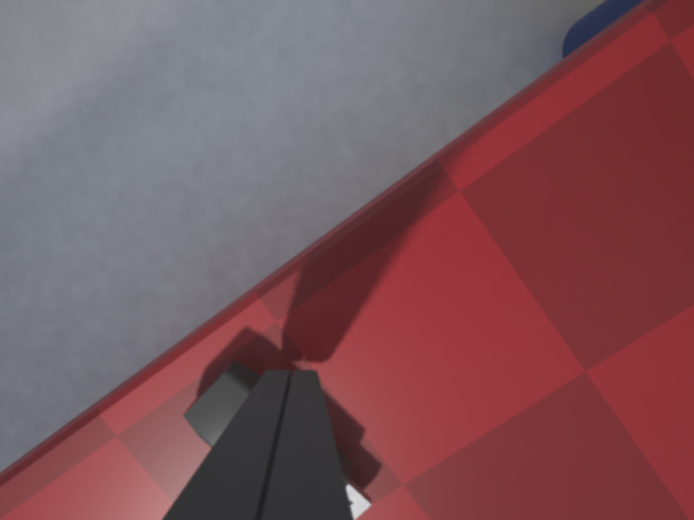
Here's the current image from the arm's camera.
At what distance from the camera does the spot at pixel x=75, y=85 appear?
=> approximately 0.705 m
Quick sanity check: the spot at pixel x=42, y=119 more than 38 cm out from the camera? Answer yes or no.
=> yes
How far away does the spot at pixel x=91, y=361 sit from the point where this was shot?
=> approximately 0.775 m
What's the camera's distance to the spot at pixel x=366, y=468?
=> approximately 0.128 m
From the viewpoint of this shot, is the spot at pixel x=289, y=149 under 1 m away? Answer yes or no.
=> yes
